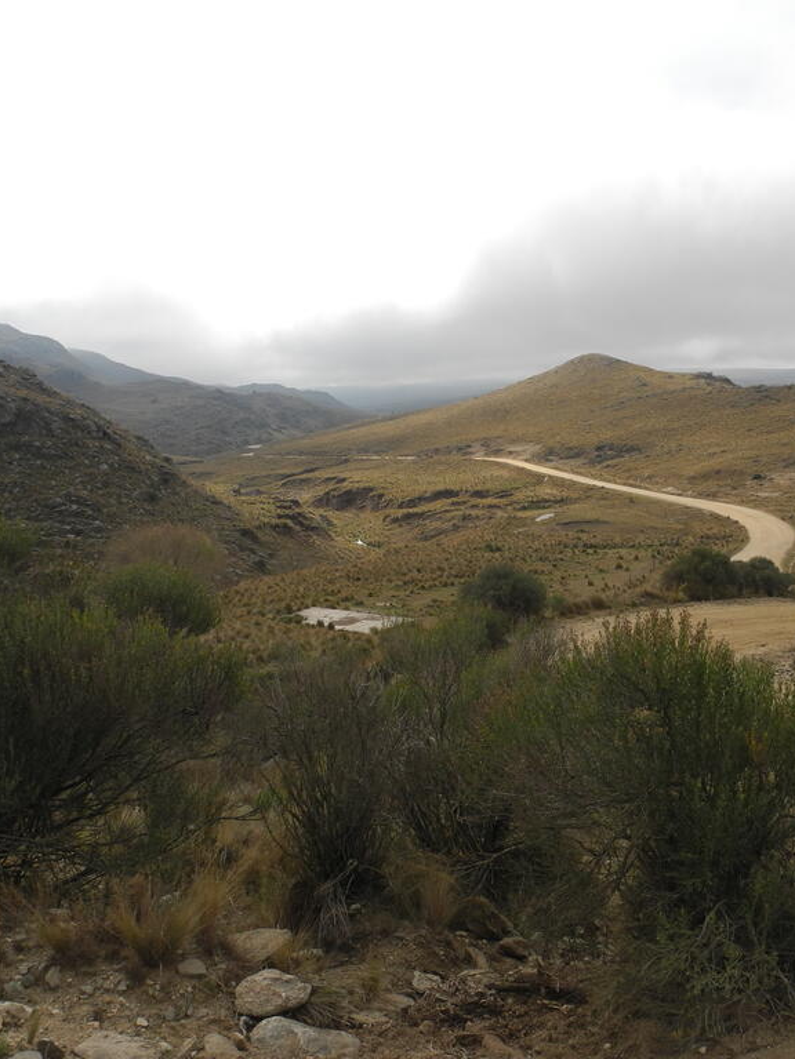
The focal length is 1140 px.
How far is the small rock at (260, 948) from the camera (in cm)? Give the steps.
Opposite edges: (229, 949), (293, 936)
Actual span ≈ 21.5 cm
Span in the image = sqrt((293 - 229)^2 + (949 - 936)^2) = 65 px
Distance = focal length * actual span / span in the image = 1140 * 21.5 / 65 = 377.1 cm
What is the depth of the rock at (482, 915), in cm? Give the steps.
Opposite edges: (455, 911), (513, 934)
Actual span ≈ 19.7 cm
Span in the image = sqrt((513 - 455)^2 + (934 - 911)^2) = 62 px
Distance = focal length * actual span / span in the image = 1140 * 19.7 / 62 = 362.2 cm
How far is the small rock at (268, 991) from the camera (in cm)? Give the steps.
Opposite edges: (233, 1000), (312, 986)
Actual span ≈ 22.2 cm
Span in the image = sqrt((312 - 233)^2 + (1000 - 986)^2) = 80 px
Distance = focal length * actual span / span in the image = 1140 * 22.2 / 80 = 316.4 cm
